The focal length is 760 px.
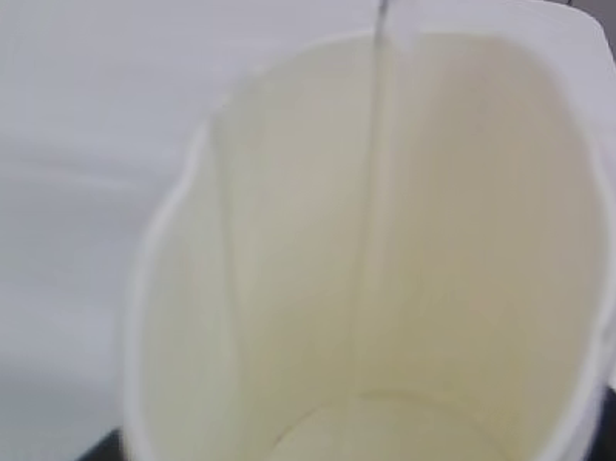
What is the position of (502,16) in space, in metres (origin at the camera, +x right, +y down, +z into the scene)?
(0.124, -0.137, 0.473)

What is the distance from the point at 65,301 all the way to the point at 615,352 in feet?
0.584

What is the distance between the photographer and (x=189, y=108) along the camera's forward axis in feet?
1.149

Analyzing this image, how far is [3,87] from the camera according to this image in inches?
13.59

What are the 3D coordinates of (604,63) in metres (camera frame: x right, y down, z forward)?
(0.176, -0.099, 0.437)

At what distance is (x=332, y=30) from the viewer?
42.9cm

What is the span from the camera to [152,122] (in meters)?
0.338

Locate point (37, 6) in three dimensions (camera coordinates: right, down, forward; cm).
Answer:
(-13.9, -11.6, 40.4)

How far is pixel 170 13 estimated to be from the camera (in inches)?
16.44

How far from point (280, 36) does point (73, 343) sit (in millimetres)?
229

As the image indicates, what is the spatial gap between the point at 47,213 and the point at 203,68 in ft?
0.413

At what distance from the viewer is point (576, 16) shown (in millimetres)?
485

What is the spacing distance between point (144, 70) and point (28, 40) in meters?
0.058

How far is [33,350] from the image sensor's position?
0.238 m

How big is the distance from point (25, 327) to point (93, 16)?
8.44 inches

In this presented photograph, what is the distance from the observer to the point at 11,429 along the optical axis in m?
0.218

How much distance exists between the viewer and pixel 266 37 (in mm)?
411

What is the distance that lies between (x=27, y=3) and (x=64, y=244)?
188mm
